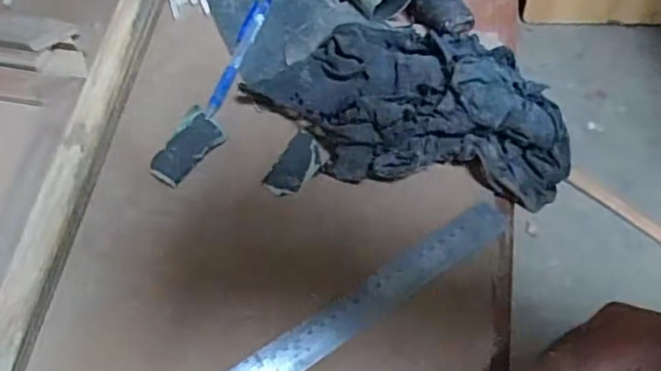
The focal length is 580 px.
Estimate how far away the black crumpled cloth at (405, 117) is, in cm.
45.5
